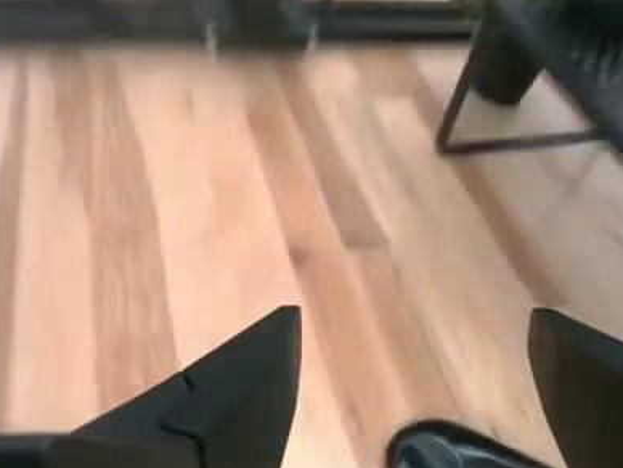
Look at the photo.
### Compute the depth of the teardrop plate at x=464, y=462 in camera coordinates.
291 mm

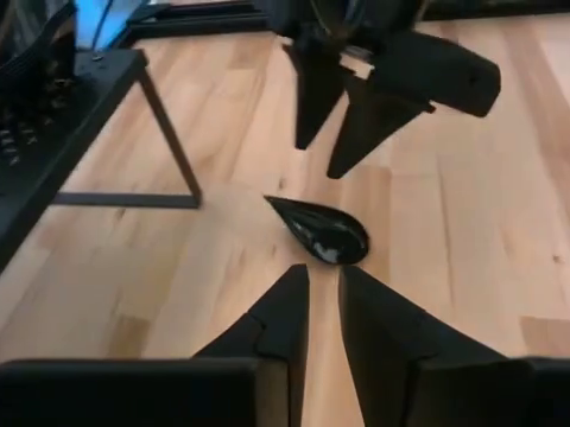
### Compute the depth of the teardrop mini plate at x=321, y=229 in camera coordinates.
313 mm

